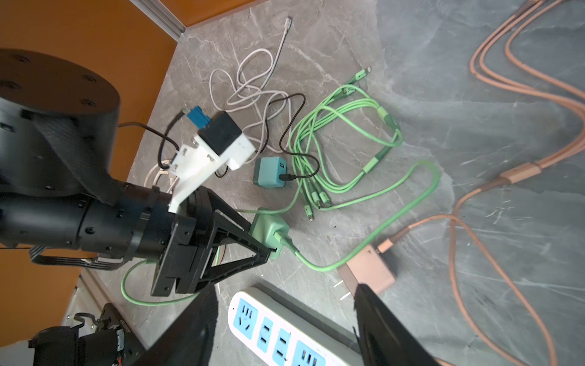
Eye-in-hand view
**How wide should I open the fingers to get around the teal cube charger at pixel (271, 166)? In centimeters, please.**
5.0 centimeters wide.

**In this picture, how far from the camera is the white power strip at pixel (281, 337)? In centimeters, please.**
23.2 centimeters.

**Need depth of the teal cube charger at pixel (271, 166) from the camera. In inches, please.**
I'd estimate 11.9 inches.

